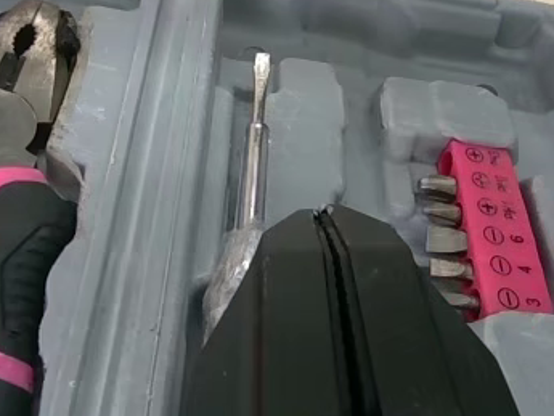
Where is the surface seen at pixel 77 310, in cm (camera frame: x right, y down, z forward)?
(-3.7, 1.9, 11.8)

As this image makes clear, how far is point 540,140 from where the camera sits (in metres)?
0.173

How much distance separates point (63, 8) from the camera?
0.178 meters

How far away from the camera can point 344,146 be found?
0.526 feet

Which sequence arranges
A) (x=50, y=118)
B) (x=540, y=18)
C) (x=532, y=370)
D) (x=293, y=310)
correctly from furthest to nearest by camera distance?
(x=540, y=18) > (x=50, y=118) > (x=532, y=370) > (x=293, y=310)

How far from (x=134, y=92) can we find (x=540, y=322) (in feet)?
0.339

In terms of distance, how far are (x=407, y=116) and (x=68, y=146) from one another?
0.083m

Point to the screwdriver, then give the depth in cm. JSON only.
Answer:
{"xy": [256, 135], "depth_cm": 15.0}

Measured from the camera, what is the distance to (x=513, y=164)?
0.163 m

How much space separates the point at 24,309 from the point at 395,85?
0.349ft

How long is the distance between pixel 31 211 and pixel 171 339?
0.038 meters

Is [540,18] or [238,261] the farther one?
[540,18]

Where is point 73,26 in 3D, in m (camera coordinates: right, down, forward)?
(-0.053, -0.047, 0.159)

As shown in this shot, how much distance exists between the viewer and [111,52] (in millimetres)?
157

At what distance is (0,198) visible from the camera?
0.403 ft

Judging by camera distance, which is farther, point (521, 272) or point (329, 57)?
point (329, 57)

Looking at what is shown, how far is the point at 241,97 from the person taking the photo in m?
0.160

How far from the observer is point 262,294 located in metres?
0.071
